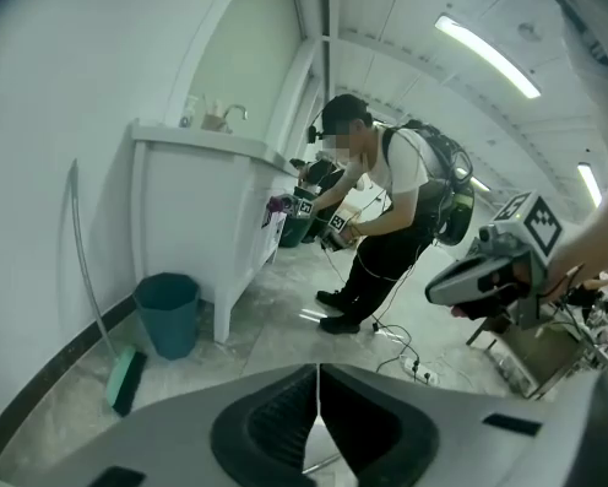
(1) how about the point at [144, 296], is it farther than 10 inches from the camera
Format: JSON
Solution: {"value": true}
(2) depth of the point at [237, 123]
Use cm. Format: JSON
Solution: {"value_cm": 134.4}
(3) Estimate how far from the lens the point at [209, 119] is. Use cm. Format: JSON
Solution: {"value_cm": 54.0}
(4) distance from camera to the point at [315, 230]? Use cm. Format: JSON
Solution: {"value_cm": 245.7}
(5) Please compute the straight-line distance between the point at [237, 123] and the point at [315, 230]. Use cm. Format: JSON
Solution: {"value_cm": 152.6}
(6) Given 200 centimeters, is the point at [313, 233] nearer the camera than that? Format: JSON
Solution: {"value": false}
